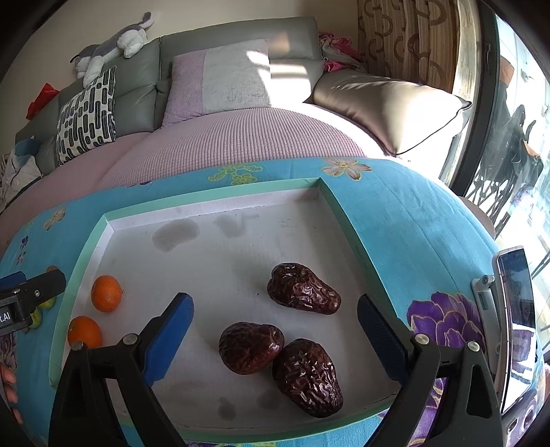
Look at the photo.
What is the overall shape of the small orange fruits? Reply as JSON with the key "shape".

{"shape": "round"}

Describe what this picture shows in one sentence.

Black gripper fingers with blue pads reach over a tray holding wrinkled brown dates and small orange fruits, with a cushioned sofa in the background.

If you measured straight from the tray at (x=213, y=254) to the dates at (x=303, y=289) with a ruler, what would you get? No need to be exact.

99 millimeters

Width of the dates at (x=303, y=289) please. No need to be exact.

30 millimeters

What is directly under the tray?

A blue floral tablecloth

